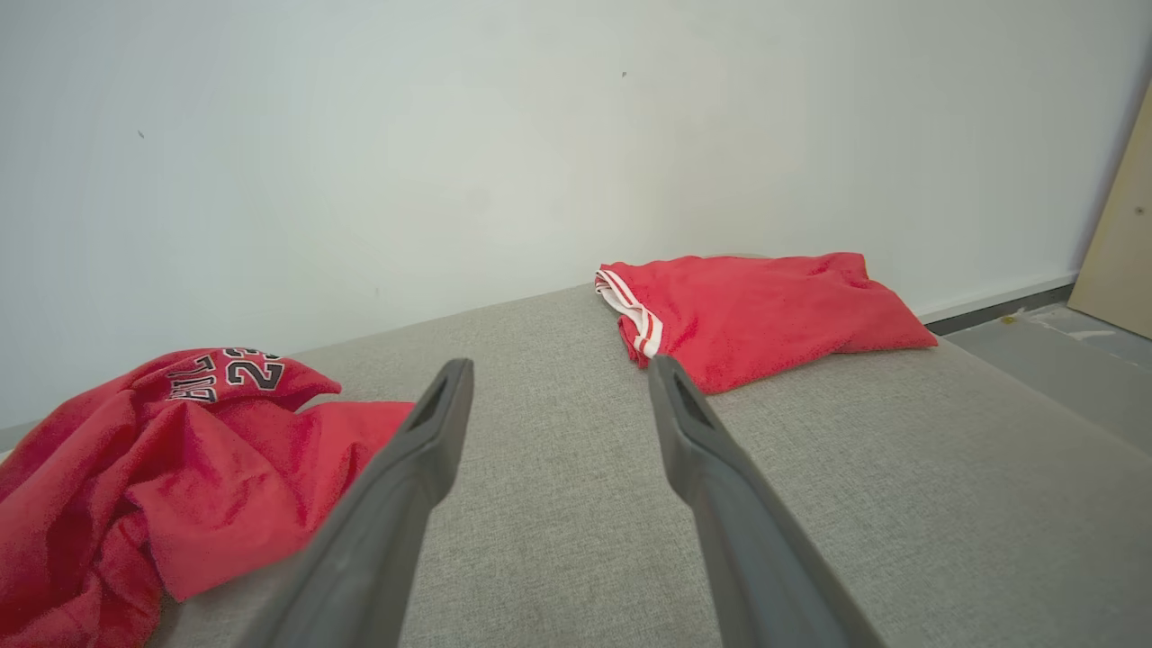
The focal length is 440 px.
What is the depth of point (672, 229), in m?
0.625
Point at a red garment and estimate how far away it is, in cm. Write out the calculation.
Location: (745, 316)
Edge pixels: (620, 332), (905, 306)
Span in the image = √((905 - 620)² + (332 - 306)²) = 286 px
Real span ≈ 20.3 cm
Distance from the camera = focal length · real span / span in the image = 440 · 20.3 / 286 = 31.2 cm
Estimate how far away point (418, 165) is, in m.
0.533
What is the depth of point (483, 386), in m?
0.317
